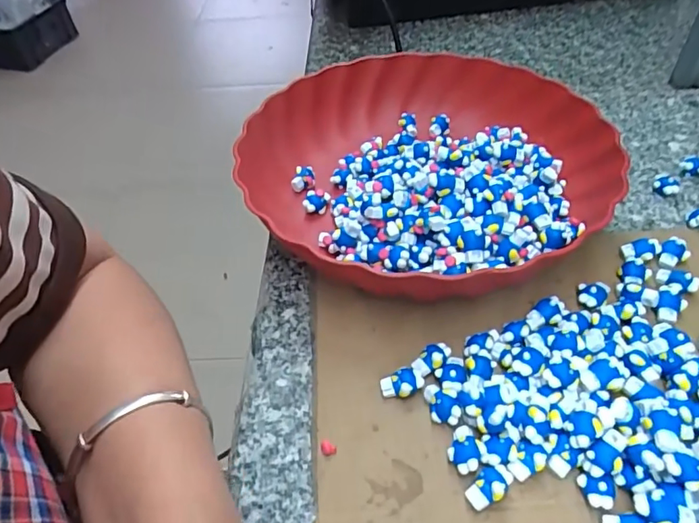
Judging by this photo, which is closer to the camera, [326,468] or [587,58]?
[326,468]

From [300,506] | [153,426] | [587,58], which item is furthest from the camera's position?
[587,58]

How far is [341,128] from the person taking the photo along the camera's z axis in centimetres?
43.8

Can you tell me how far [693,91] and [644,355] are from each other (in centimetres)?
31.6

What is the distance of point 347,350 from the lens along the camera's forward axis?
0.301m

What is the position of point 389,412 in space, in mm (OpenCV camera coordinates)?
(21, 77, 273)

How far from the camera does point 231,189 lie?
144.8 centimetres

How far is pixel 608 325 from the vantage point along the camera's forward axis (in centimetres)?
29.0

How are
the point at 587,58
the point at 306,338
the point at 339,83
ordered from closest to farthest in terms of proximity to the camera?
the point at 306,338 → the point at 339,83 → the point at 587,58

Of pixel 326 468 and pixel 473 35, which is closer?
pixel 326 468

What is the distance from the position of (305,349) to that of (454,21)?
50.2 cm

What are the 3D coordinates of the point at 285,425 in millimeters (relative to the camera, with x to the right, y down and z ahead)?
(-33, 84, 274)

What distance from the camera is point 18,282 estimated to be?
0.226m

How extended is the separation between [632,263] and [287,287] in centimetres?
21.0

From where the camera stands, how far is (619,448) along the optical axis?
0.235 m

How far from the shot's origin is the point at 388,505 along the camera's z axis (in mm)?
243

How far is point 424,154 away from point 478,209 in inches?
3.58

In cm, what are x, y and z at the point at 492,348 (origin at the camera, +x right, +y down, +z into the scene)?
(7.7, 4.7, 28.8)

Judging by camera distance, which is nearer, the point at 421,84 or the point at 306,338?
the point at 306,338

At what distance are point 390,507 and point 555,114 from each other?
0.989ft

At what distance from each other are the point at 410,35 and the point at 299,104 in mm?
284

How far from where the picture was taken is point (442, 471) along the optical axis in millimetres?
251

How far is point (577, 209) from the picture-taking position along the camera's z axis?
35.0 centimetres
